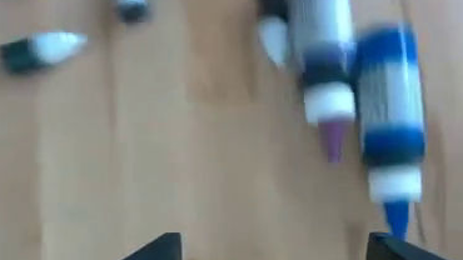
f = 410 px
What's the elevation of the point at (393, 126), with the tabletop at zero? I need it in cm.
3.3 centimetres.
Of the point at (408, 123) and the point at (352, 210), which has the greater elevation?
The point at (408, 123).
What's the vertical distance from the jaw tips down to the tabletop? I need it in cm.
13.6 centimetres.
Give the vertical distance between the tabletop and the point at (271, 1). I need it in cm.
1.7 centimetres.
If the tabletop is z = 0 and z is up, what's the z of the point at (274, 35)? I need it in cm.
1.7 centimetres.
